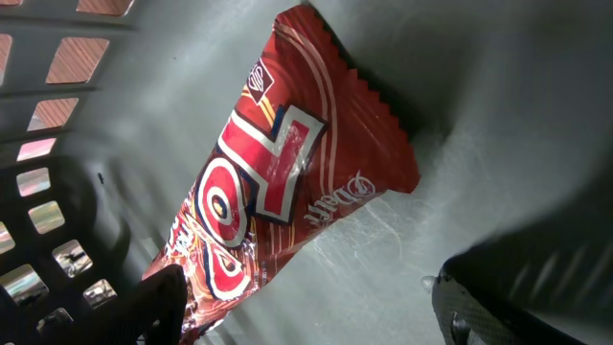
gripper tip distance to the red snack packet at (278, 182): 3.6 centimeters
